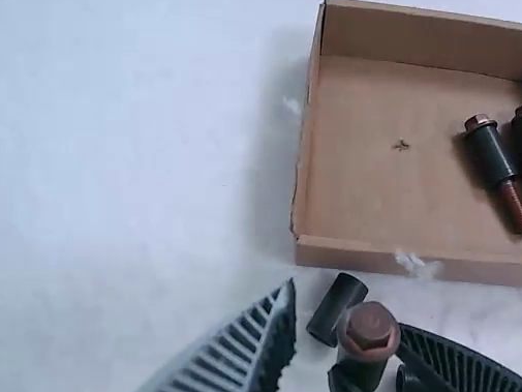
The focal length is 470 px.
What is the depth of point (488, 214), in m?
0.283
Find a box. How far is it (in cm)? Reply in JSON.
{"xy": [447, 260], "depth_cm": 22.8}
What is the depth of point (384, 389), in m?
0.238
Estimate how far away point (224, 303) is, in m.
0.249
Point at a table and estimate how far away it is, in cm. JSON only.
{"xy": [115, 161], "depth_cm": 27.8}
